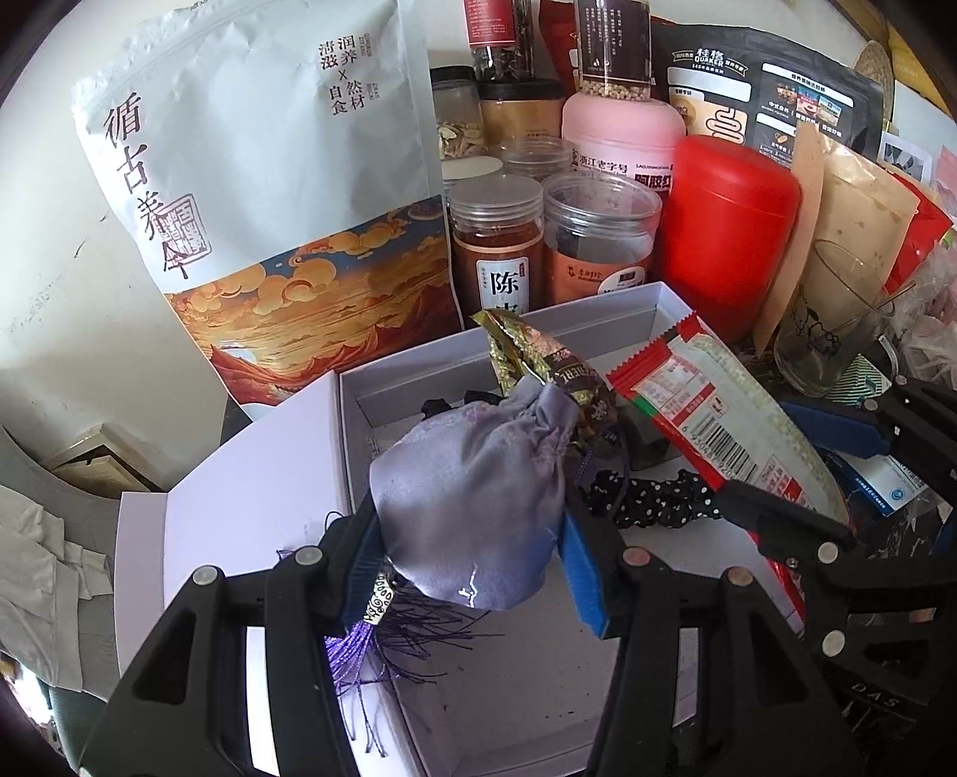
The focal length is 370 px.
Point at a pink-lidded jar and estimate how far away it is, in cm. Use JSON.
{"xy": [622, 129], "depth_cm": 20.7}
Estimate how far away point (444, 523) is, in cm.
9.4
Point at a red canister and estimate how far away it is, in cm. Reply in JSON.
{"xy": [727, 233], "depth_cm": 18.9}
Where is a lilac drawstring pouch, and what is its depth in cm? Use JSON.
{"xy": [473, 496], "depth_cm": 9.5}
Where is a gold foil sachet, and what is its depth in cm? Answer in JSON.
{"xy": [527, 353], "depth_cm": 19.0}
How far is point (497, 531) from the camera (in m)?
0.094
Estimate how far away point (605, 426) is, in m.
0.183
